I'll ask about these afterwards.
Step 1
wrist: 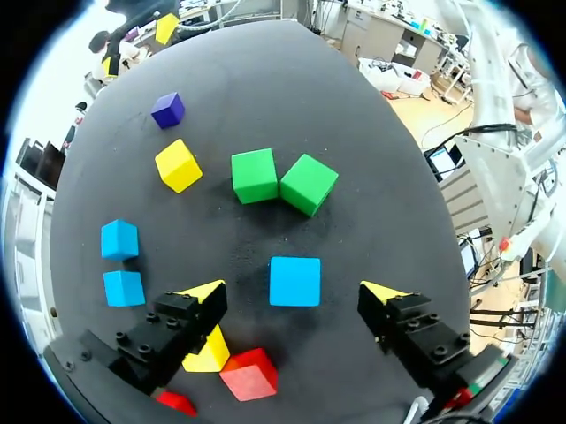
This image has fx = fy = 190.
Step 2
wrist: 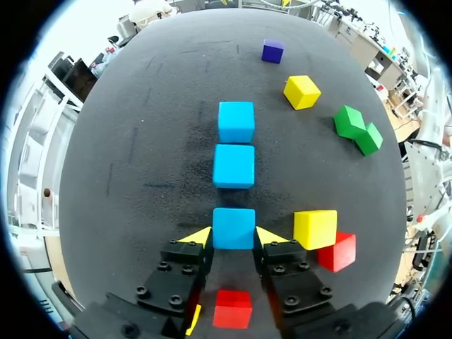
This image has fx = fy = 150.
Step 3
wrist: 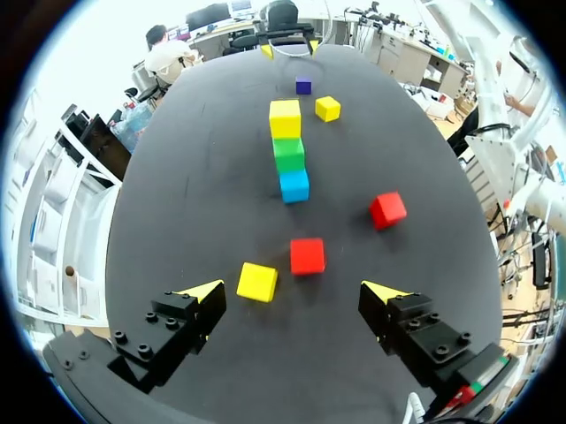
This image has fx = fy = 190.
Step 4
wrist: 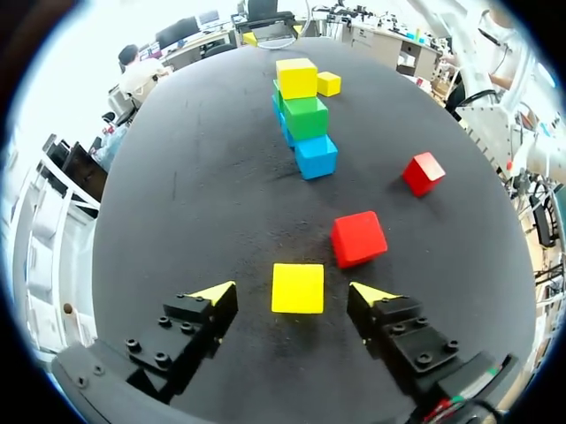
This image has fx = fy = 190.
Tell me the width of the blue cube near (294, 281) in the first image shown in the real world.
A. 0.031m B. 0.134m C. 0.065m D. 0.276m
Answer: A. 0.031m
